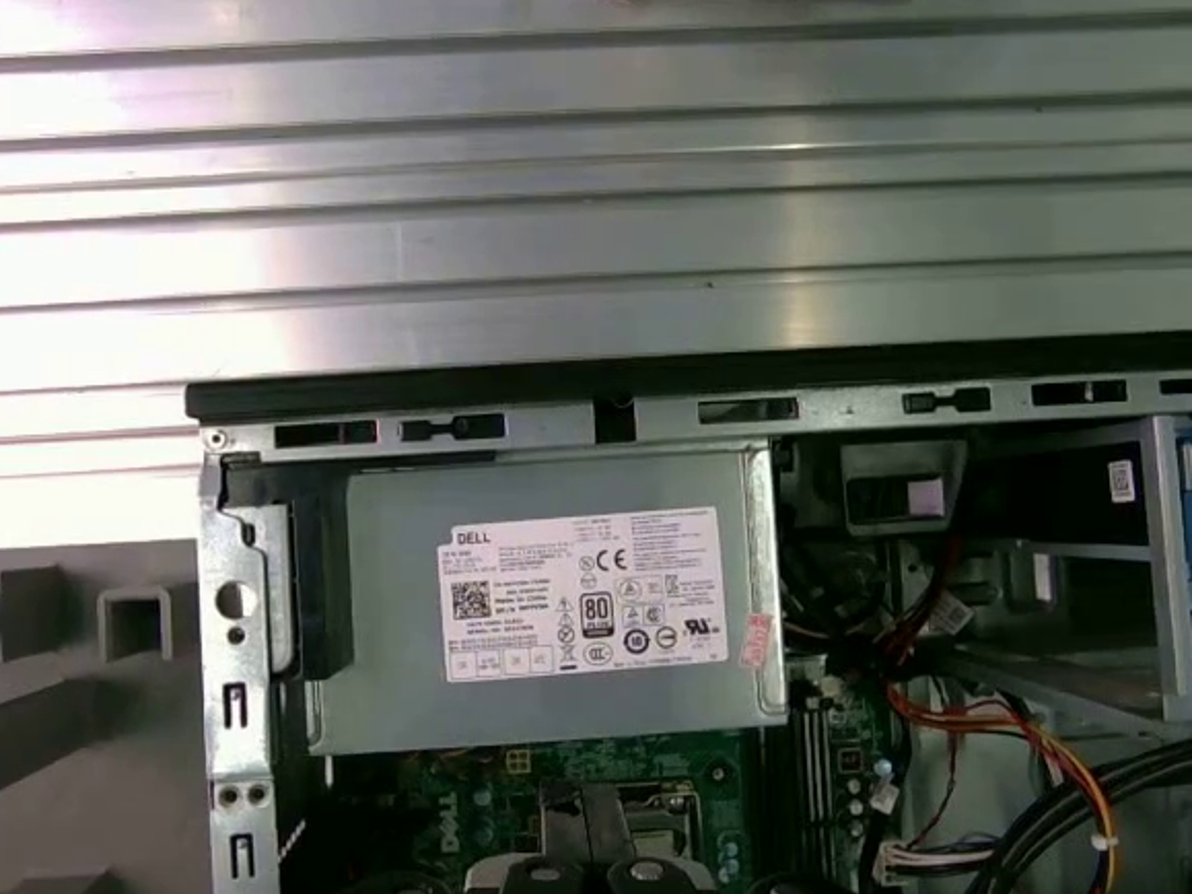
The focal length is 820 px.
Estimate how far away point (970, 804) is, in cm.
36.1
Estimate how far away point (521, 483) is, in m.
0.22
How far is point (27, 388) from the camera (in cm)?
37.9
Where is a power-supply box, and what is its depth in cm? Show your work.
Position in the image: (554, 596)
Opposite edges: (355, 612), (751, 587)
Size in pixels = sqrt((751 - 355)**2 + (612 - 587)**2) = 397 px
Real size ~ 10.9 cm
Distance from the camera = focal length * real size / size in pixels = 820 * 10.9 / 397 = 22.5 cm
